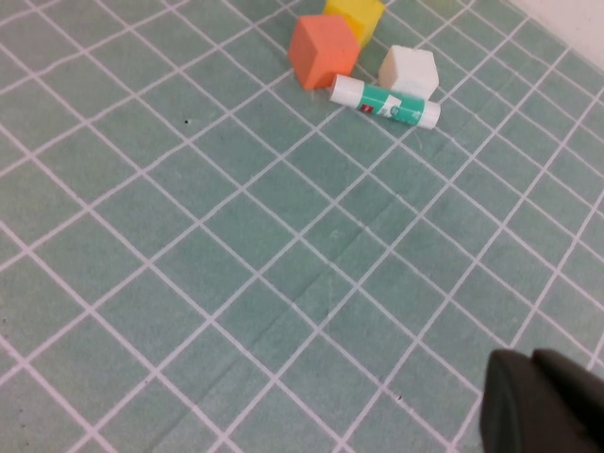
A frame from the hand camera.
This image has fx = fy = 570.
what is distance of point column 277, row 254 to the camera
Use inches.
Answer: 14.3 in.
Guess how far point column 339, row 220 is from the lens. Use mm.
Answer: 389 mm.
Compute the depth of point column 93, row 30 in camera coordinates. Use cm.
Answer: 41.1 cm.
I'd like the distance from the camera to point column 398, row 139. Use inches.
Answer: 17.3 in.
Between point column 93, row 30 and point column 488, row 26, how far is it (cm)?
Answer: 34.9 cm.
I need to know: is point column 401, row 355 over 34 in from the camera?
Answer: No.
